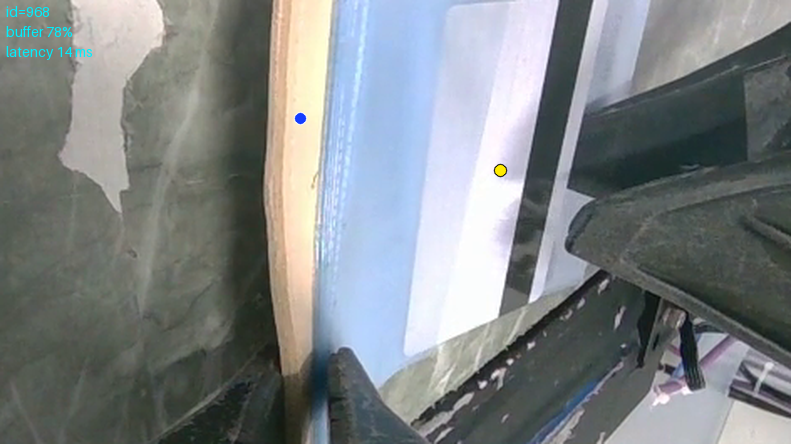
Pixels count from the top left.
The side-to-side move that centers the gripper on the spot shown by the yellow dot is 0.04 metres to the right.
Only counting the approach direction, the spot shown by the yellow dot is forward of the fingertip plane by 0.05 metres.
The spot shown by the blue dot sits 0.05 metres from the gripper's fingertips.
